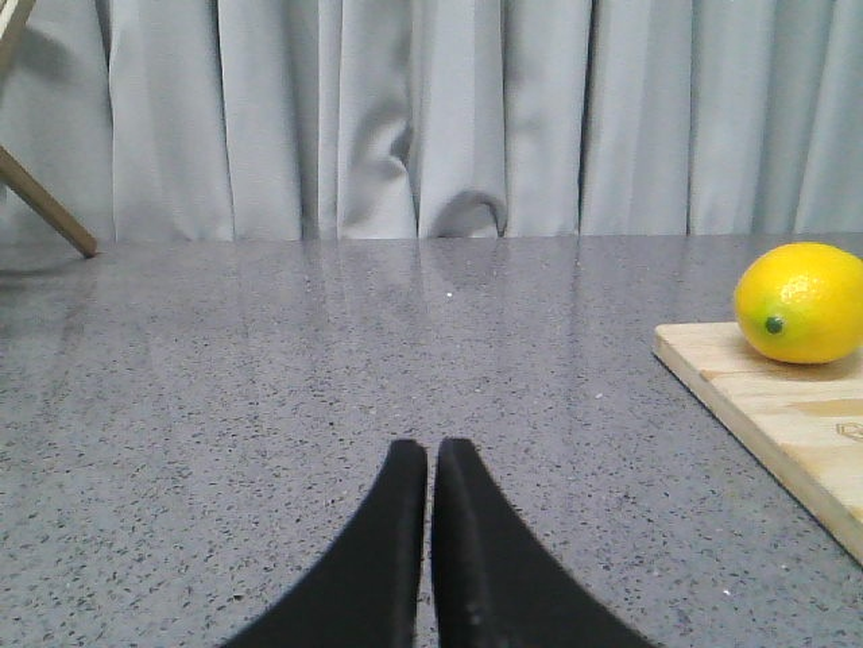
> How close are the fingertips to the lemon, distance-wise? Roughly is fine.
It's 282 mm.
